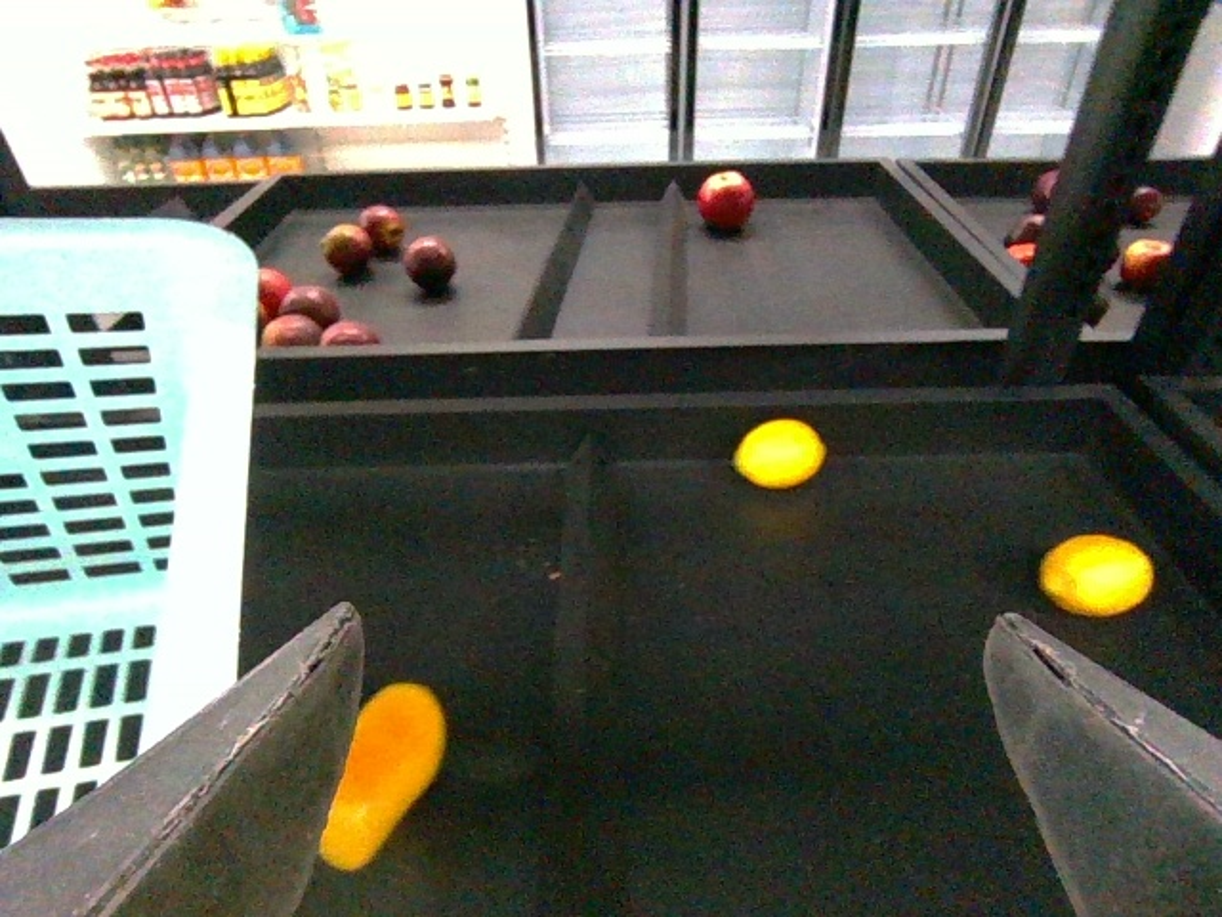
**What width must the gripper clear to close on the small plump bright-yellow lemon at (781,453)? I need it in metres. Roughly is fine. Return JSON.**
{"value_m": 0.09}

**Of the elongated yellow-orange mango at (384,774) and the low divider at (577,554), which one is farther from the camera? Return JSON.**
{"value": "low divider"}

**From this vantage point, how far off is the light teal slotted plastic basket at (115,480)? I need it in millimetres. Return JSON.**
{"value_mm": 345}

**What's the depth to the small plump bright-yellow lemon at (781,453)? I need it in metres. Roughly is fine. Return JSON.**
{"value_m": 0.76}

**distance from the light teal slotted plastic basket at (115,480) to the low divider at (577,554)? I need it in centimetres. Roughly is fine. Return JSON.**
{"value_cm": 40}

